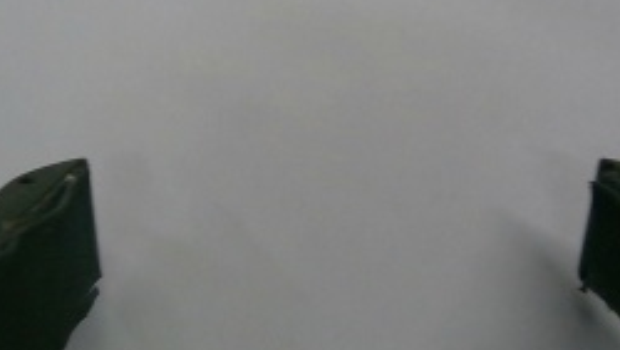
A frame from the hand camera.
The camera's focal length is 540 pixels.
The distance between the camera and the spot at pixel (199, 43) comes out to 13 centimetres.
In this photo, of the spot at pixel (90, 18) and the spot at pixel (546, 202), the one closer to the camera is the spot at pixel (546, 202).
The spot at pixel (574, 326) and the spot at pixel (90, 18) sit about 13 centimetres from each other.
